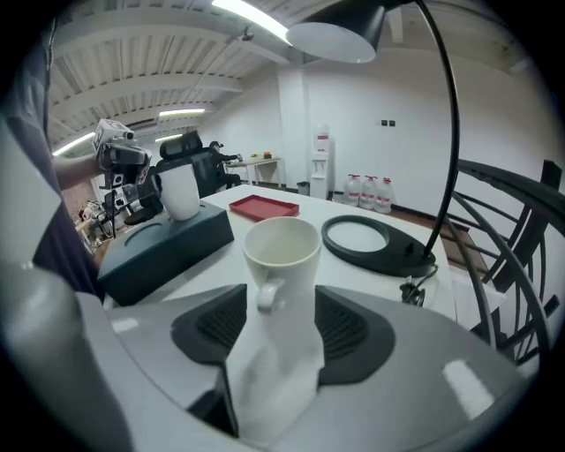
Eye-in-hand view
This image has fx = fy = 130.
is there an upright white cup here -> yes
Which is nearer to us in this shot, pixel x=357, y=176 or the red tray? -> the red tray
Judging from the image, how far is the white table seen at x=216, y=260 from pixel x=279, y=253? Use m. No need to be exact. -> 0.13 m
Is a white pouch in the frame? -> no
